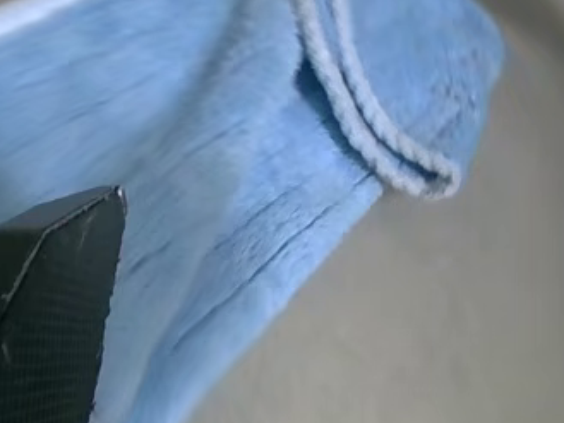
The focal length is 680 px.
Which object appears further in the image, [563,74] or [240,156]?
[563,74]

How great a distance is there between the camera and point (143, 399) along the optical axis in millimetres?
151

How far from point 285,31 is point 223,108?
0.140 ft

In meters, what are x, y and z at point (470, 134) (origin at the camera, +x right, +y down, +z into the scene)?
(0.075, -0.031, 0.267)

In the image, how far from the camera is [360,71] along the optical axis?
230mm

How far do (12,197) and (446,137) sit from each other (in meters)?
0.160

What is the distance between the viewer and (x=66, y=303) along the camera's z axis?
0.264 ft

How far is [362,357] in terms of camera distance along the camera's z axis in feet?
0.666

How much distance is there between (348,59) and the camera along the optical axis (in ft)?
0.751

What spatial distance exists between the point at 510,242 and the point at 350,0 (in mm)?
122

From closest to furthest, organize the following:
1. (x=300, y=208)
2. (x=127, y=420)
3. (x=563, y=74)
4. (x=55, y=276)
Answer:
(x=55, y=276) → (x=127, y=420) → (x=300, y=208) → (x=563, y=74)

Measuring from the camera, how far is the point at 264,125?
0.206m

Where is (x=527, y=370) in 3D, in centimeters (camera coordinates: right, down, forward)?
(9.0, 5.9, 25.3)

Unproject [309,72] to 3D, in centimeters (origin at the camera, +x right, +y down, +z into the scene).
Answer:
(0.9, -4.7, 22.5)

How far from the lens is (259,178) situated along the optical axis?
0.198 meters

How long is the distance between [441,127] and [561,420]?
0.117 m

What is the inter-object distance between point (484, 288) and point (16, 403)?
21.7 centimetres

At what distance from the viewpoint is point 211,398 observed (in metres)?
0.165

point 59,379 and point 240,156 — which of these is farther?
point 240,156

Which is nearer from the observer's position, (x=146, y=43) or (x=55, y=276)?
(x=55, y=276)

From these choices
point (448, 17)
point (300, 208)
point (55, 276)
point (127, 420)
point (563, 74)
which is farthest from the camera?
point (563, 74)

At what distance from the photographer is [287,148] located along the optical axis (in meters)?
0.209
